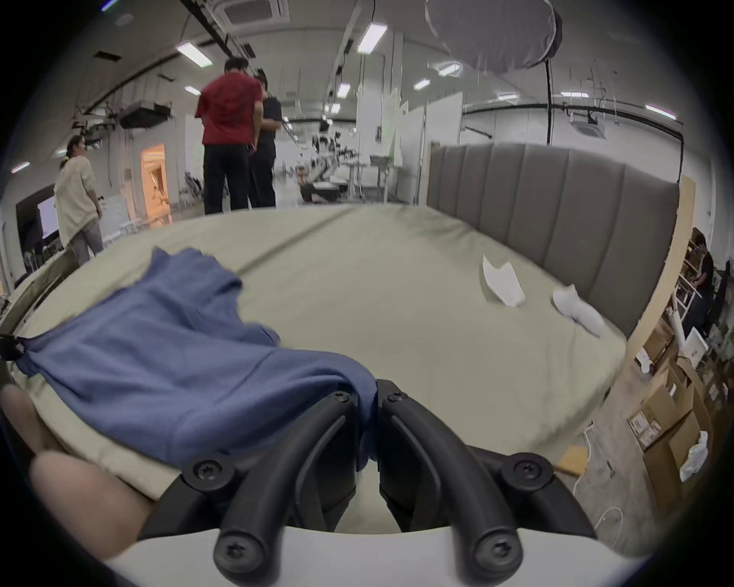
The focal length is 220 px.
farther from camera: point [320, 130] or point [525, 386]?
point [320, 130]

farther from camera: point [234, 258] or point [555, 349]?
point [234, 258]

farther from camera: point [202, 385] or point [259, 149]?
point [259, 149]

Point [408, 156] closer than 500 cm to the lens?
yes

